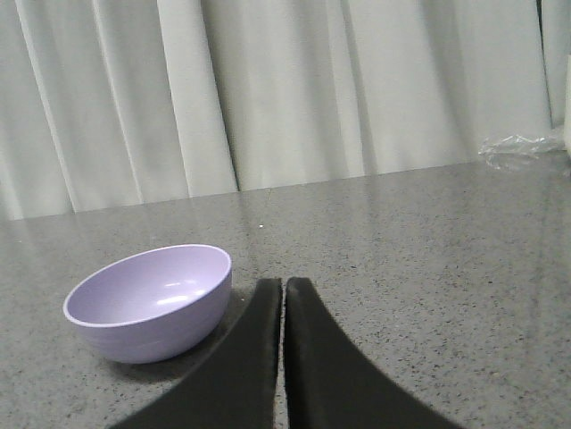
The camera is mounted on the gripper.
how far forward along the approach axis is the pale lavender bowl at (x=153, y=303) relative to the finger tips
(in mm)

Around 246 mm.

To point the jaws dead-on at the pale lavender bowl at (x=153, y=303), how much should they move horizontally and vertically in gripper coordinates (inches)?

Left by 5 in / down by 6 in.

